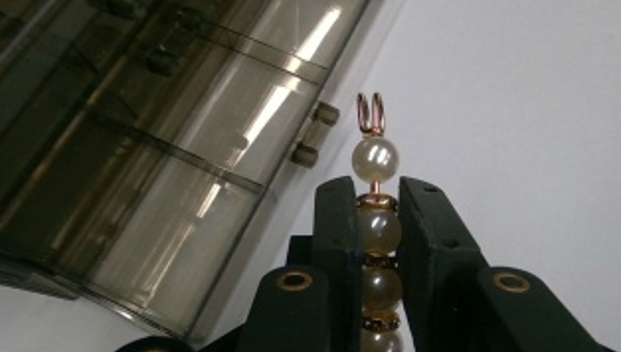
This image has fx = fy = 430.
For this image, determine the depth of pixel (127, 60).
Answer:
About 18.0cm.
For this image, determine the depth of pixel (424, 291).
Answer:
About 7.5cm.
For this image, determine the depth of pixel (125, 226).
Answer:
About 22.0cm.
For this image, determine the depth of pixel (91, 196).
Answer:
About 19.4cm.
